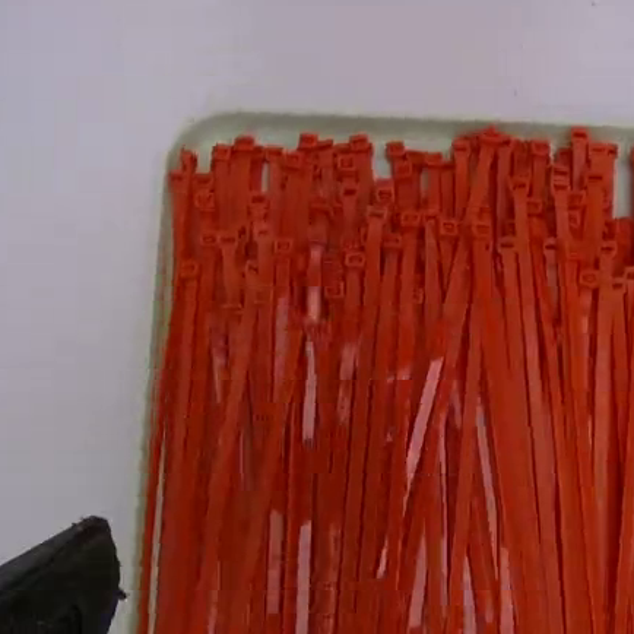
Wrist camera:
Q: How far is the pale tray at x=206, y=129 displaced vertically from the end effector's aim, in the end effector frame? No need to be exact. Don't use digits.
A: Forty-two millimetres up
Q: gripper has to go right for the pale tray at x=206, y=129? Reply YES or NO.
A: NO
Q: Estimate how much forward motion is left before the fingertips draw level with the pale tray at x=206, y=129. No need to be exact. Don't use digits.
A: Two hundred twenty-four millimetres
